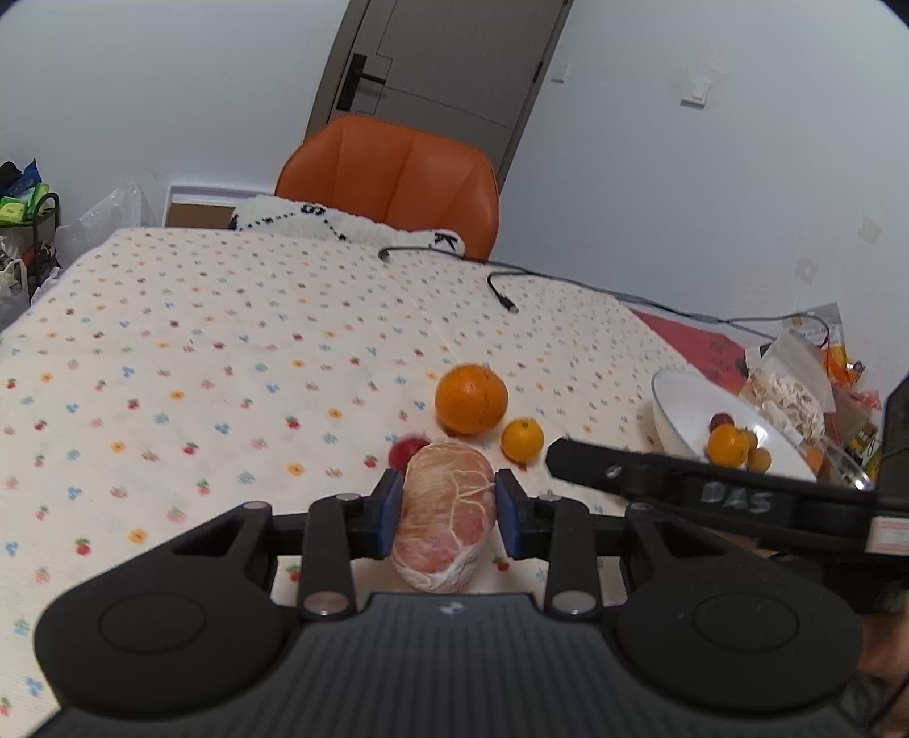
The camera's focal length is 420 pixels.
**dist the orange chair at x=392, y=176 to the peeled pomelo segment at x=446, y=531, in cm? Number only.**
89.2

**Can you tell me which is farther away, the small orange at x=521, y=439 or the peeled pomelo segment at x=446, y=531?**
small orange

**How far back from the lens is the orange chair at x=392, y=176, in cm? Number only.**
85.4

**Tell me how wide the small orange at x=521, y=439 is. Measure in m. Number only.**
0.027

